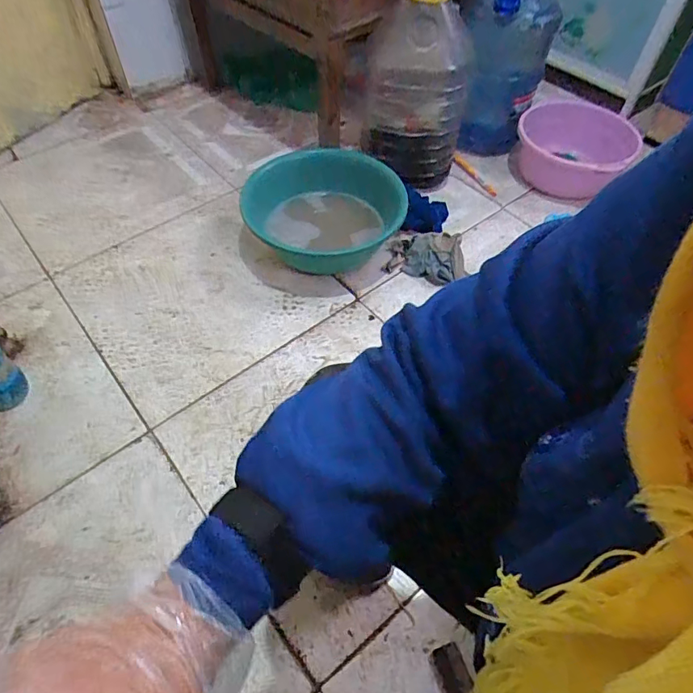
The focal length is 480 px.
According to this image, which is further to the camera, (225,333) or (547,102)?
(547,102)

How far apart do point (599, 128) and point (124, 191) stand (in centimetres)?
130.3

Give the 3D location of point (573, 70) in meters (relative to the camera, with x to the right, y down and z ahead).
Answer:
(0.674, -0.821, 1.455)

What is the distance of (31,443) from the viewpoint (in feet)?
2.786

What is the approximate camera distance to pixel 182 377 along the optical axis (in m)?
0.924

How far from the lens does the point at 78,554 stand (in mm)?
740

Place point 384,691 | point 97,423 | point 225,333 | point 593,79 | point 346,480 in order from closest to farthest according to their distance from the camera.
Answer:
point 346,480
point 384,691
point 97,423
point 225,333
point 593,79

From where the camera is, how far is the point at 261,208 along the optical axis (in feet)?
3.640

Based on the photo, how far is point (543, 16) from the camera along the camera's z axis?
1.122 m

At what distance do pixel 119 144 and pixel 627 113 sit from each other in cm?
146.0

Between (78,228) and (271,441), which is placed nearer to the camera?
(271,441)

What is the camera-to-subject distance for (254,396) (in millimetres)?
904

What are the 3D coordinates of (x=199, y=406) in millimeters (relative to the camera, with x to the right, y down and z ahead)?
(-272, 111, 886)

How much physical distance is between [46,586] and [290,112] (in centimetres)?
129.2

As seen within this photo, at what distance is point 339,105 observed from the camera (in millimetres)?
1283

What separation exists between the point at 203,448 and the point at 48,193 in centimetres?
84.4

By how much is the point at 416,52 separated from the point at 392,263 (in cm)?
44.5

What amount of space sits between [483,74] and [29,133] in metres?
1.215

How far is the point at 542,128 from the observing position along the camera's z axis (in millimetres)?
1316

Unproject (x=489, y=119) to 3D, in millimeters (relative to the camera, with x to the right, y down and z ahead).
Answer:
(363, -579, 1241)

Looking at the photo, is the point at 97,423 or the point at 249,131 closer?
the point at 97,423

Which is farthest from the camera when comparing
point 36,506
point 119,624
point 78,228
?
point 78,228

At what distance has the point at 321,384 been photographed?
32.7 centimetres
